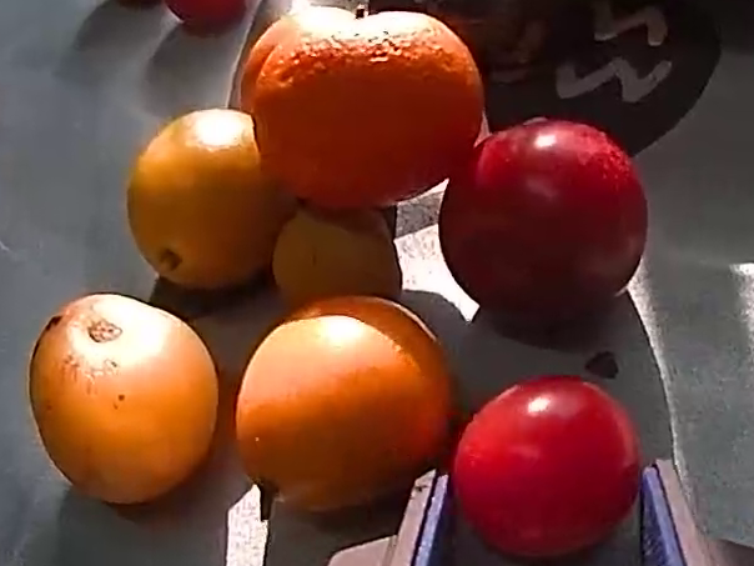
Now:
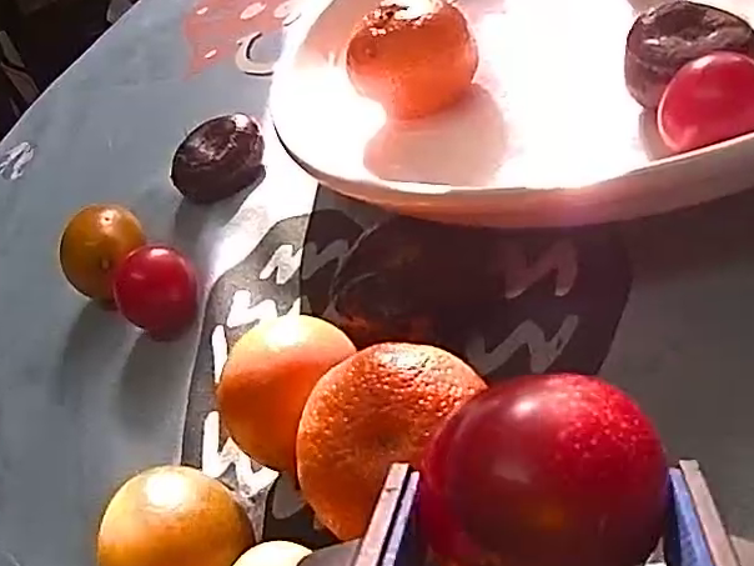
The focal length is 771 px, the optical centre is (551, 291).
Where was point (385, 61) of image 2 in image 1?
out of view
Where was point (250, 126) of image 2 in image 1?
out of view
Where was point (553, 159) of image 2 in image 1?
out of view
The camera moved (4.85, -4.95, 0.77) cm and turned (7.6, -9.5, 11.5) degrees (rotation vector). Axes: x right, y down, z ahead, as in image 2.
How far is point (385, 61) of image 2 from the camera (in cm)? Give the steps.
In image 1: out of view, so can't triangulate
Estimated depth ≈ 24.0 cm
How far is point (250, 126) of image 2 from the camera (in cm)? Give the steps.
In image 1: out of view, so can't triangulate
Estimated depth ≈ 29.6 cm
